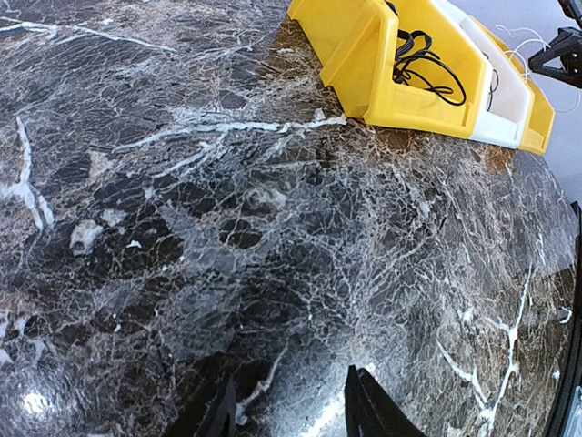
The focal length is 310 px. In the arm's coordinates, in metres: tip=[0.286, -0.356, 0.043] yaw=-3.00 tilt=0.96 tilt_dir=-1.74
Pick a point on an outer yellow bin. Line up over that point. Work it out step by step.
Outer yellow bin: pixel (352, 34)
Where the gripper would land: (261, 381)
Error right in the picture ≈ 0.035 m
Error up in the picture ≈ 0.188 m
Picture right, in the arm's axes = (cos(yaw), sin(yaw)) = (cos(-3.00), sin(-3.00)) = (-0.990, -0.141)
Picture up, in the arm's axes = (-sin(yaw), cos(yaw)) = (0.141, -0.990)
Move = error right × picture right + error up × picture up = 0.035 × (-0.990, -0.141) + 0.188 × (0.141, -0.990) = (-0.008, -0.191) m
Target = tip + move = (0.286, -0.356) + (-0.008, -0.191) = (0.278, -0.547) m
Length of the move = √((-0.008)² + (-0.191)²) = 0.191 m
Lined up before the move (within 0.02 m)? 0.191 ≥ 0.02, so no
